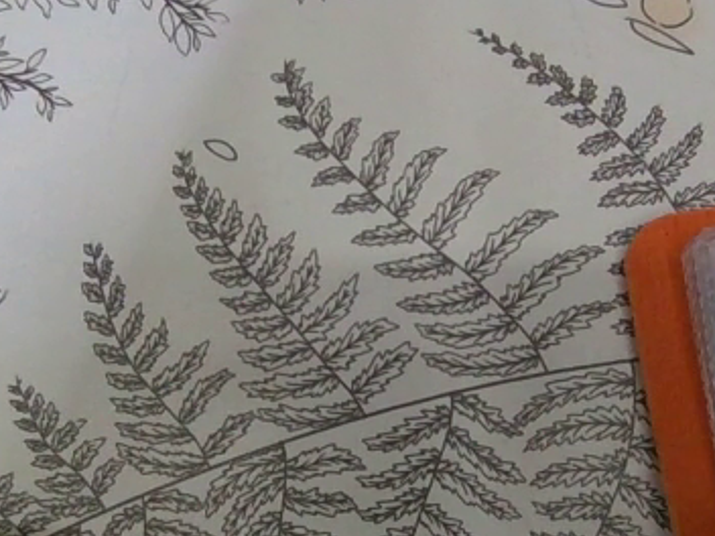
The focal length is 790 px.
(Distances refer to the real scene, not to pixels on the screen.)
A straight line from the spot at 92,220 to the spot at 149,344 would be 2.0 centimetres long.
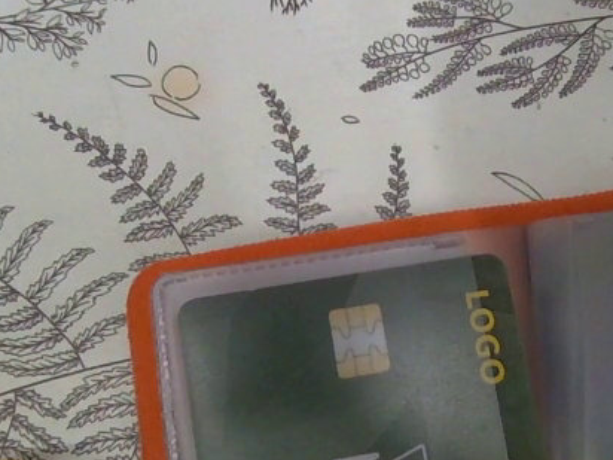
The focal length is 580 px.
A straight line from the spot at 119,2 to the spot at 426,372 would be 9.3 centimetres long.
